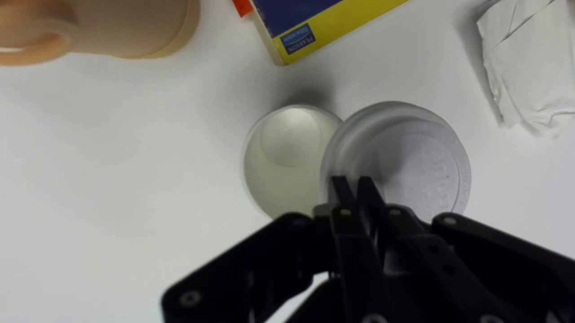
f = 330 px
The Euclidean distance from the lid located at 425,166 to point 422,68 measures 0.187 m.
The Euclidean distance from point 74,50 to point 348,34 measures 0.232 m.
The Euclidean distance from point 422,83 to point 345,202 measures 0.236 m.
The Euclidean distance from point 192,307 to point 507,64 measures 0.356 m.
In camera coordinates, point 345,202 has a depth of 0.138 m.
Point 348,34 has a depth from the camera of 0.307 m.
Point 422,68 has a depth from the camera of 0.322 m.
In this image, the depth of the lid located at 425,166 is roughly 0.171 m.
